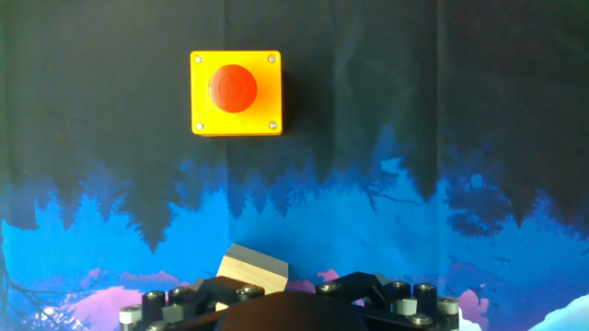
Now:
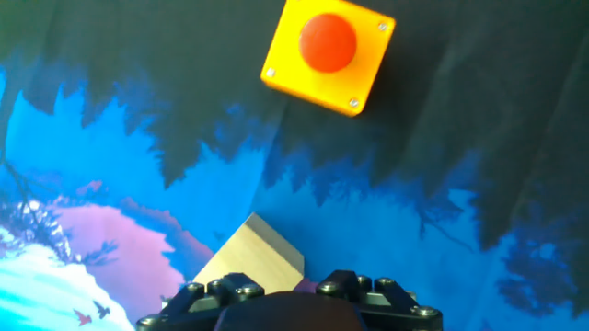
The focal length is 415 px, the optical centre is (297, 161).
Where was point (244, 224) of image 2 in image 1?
[226, 255]
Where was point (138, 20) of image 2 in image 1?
[80, 125]
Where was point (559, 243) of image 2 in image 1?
[483, 171]
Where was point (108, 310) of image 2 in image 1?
out of view
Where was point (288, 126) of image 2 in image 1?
[234, 162]
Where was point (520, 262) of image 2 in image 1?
[459, 198]
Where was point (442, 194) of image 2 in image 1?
[376, 168]
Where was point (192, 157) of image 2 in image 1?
[166, 218]
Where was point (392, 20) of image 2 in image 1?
[277, 52]
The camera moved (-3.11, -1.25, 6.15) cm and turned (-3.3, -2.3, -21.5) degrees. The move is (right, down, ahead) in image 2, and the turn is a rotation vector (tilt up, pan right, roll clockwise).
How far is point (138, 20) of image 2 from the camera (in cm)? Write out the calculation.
Match in image 1: (80, 125)
Lens distortion: small
Without the rotation = (80, 125) rotated by (3.3, 2.3, 21.5) degrees = (130, 29)
Shift in y = 29 − 20 = 9 px, too small to triangulate
Estimated depth ≈ 36.0 cm
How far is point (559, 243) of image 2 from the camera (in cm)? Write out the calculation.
Match in image 1: (483, 171)
Lens distortion: small
Without the rotation = (483, 171) rotated by (3.3, 2.3, 21.5) degrees = (490, 219)
Shift in x = 490 − 559 = -69 px
Pixels from centre = 490 − 297 = 193 px
Depth = (focal length × move right − pixels from centre × move ahead) ÷ shift = (415 × (-3.11) − 193 × 6.15) ÷ (-69) = (-1290.65 − 1186.95) ÷ (-69) = -2477.6 ÷ (-69) = 35.9 cm
